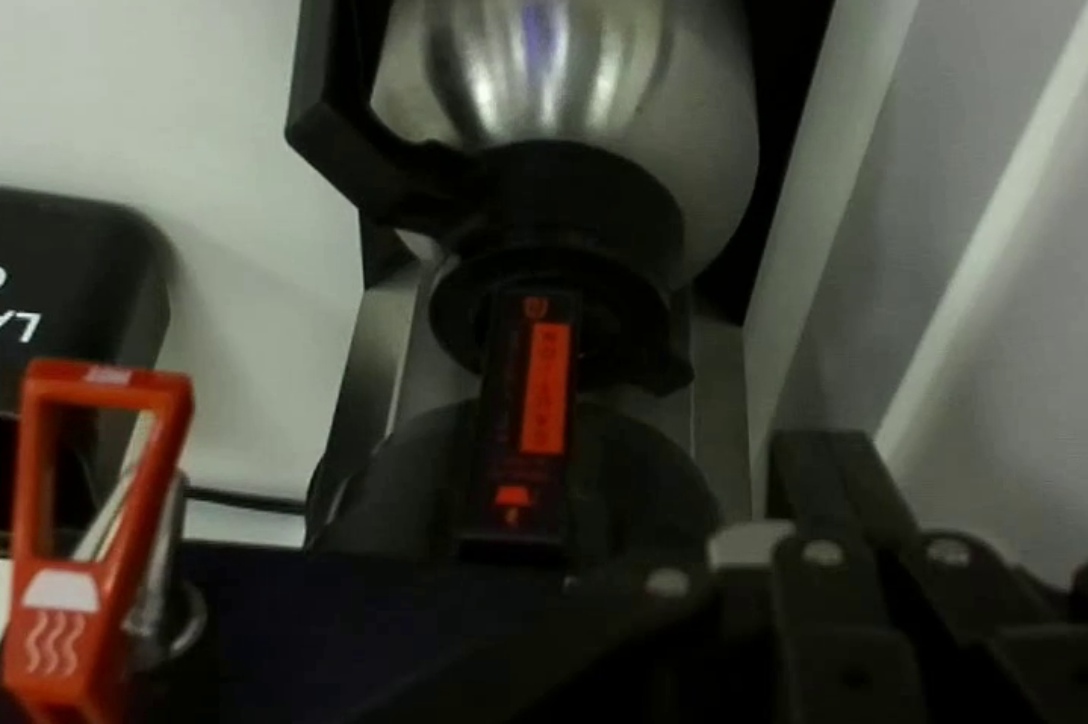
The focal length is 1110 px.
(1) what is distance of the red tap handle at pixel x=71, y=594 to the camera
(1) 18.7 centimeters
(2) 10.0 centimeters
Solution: (1)
